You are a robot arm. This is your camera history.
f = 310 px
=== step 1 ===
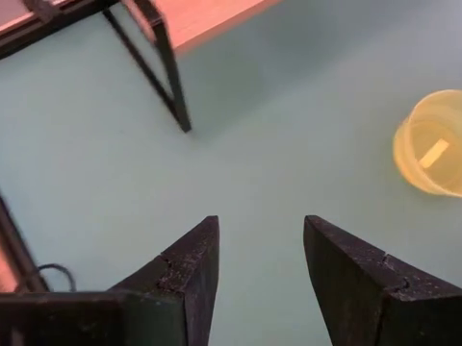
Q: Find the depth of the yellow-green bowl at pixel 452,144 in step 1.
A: 36.6 cm.
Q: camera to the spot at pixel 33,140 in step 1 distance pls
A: 35.4 cm.
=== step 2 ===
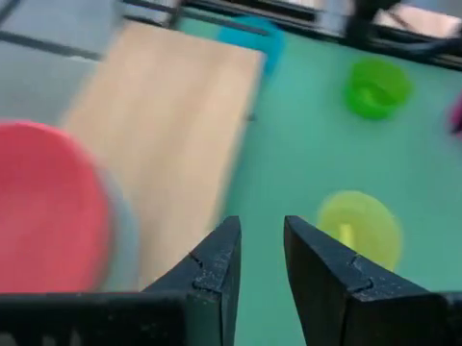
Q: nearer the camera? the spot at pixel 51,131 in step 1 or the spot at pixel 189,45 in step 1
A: The spot at pixel 189,45 in step 1.
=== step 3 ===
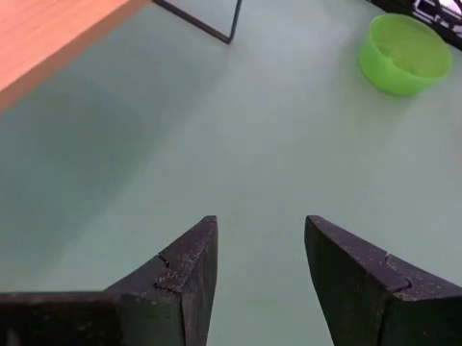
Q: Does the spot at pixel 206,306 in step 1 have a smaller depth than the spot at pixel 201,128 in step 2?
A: Yep.
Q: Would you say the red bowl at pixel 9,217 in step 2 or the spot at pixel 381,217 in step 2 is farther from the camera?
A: The spot at pixel 381,217 in step 2.
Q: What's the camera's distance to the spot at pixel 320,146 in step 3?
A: 36.0 cm.
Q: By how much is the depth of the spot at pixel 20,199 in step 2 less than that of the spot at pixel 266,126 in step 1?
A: 15.8 cm.
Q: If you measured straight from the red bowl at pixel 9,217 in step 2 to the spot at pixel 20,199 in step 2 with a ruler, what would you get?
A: 1.3 cm.
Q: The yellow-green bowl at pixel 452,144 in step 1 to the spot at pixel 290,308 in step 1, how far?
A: 27.0 cm.
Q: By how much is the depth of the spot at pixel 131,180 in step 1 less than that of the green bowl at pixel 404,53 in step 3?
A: 10.8 cm.
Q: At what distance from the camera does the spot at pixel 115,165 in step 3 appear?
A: 30.5 cm.
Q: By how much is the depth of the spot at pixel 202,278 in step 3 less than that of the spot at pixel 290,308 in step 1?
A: 24.6 cm.
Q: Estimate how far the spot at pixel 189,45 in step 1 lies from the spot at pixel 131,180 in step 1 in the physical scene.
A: 17.7 cm.
